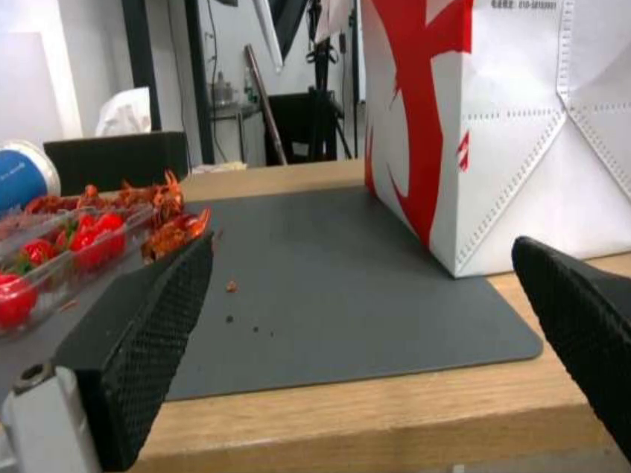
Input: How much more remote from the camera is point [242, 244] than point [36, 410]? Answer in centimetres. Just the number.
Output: 33.4
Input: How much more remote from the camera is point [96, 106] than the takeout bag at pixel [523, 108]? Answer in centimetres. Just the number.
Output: 60.7
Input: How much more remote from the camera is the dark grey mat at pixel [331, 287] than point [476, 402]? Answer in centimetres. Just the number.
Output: 12.0
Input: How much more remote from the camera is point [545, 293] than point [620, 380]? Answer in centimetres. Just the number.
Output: 2.6
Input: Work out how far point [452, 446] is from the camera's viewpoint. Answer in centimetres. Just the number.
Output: 16.9
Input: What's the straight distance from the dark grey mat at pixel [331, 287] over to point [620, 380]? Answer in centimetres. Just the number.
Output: 22.5
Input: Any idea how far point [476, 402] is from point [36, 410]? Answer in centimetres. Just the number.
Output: 17.1
